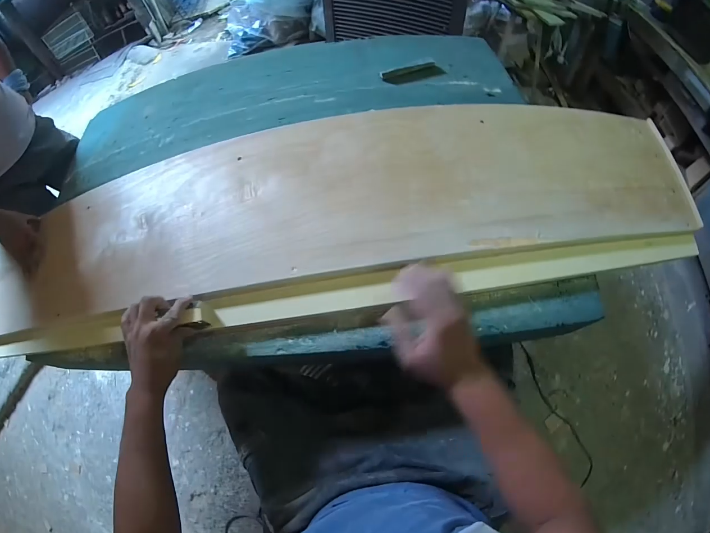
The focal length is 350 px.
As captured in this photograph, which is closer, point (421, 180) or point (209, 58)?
point (421, 180)

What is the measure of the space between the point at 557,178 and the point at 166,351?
2.227 feet

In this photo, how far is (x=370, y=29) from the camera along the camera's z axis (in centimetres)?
137.8

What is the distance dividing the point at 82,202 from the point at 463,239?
0.763m

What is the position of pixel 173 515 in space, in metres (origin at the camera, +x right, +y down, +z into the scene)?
(-0.234, 0.316, 0.313)

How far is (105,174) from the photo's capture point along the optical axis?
0.677m

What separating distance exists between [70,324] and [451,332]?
2.186 feet

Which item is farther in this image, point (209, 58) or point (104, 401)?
point (209, 58)

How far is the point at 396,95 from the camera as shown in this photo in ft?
2.257

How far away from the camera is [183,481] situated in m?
0.974

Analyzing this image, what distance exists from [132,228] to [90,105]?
6.931 feet

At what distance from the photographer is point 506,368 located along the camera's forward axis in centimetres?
60.9

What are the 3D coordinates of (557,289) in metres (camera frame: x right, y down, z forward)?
(0.340, 0.029, 0.506)

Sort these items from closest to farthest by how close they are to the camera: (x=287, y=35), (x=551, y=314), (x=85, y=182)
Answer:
(x=551, y=314)
(x=85, y=182)
(x=287, y=35)

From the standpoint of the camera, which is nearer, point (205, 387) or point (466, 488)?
point (466, 488)

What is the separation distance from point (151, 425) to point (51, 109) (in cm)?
311.3

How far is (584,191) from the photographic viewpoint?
1.656 ft

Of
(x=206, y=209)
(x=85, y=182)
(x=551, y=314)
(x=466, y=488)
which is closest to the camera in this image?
(x=466, y=488)

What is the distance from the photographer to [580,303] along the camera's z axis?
49.2 cm

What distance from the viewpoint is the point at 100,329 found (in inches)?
19.33

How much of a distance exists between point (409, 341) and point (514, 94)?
0.671 metres

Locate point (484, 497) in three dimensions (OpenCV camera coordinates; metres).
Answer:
(0.209, 0.352, 0.421)

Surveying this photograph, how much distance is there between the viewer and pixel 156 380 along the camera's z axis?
39.1 centimetres
